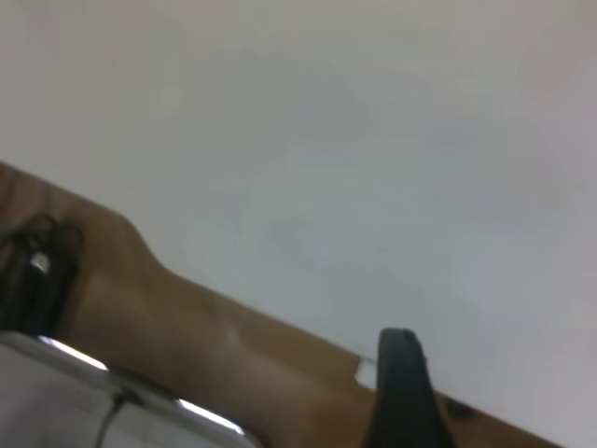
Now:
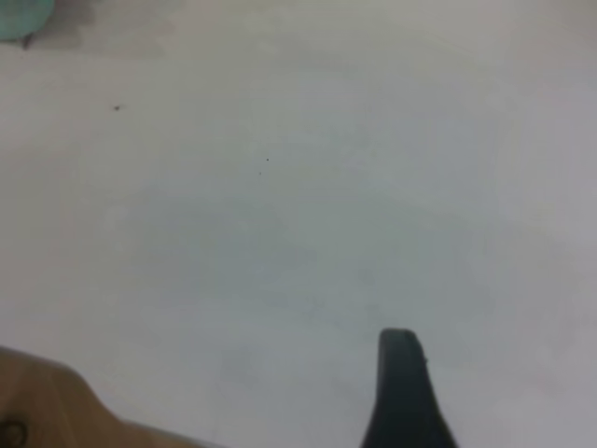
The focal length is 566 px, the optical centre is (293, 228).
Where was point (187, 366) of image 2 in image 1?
[237, 231]
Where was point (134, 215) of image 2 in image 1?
[194, 61]
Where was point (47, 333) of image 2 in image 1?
[102, 179]
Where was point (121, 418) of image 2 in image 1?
[171, 272]
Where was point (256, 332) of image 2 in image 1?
[309, 206]
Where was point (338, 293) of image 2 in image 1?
[399, 176]
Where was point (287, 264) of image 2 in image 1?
[350, 137]
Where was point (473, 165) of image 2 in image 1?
[581, 43]
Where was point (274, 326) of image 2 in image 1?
[328, 202]
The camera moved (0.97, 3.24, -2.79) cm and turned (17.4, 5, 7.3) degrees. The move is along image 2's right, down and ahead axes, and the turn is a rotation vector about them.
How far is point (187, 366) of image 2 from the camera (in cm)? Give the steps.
Match in image 1: (237, 231)
Lens distortion: small
Corrected for the turn = (237, 231) rotated by (-17.4, -5, -7.3) degrees = (194, 421)
Parallax in y = 421 - 366 = 55 px
Pixels from centre = 421 - 228 = 193 px
Depth = (focal length * move down - pixels from centre * move ahead) / parallax = (566 * 3.24 - 193 * (-2.79)) / 55 = (1833.84 - (-538.47)) / 55 = 2372.31 / 55 = 43.1 cm
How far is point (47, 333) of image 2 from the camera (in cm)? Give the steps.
Match in image 1: (102, 179)
Lens distortion: small
Corrected for the turn = (102, 179) rotated by (-17.4, -5, -7.3) degrees = (45, 384)
Parallax in y = 384 - 333 = 51 px
Pixels from centre = 384 - 228 = 156 px
Depth = (focal length * move down - pixels from centre * move ahead) / parallax = (566 * 3.24 - 156 * (-2.79)) / 51 = (1833.84 - (-435.24)) / 51 = 2269.08 / 51 = 44.5 cm
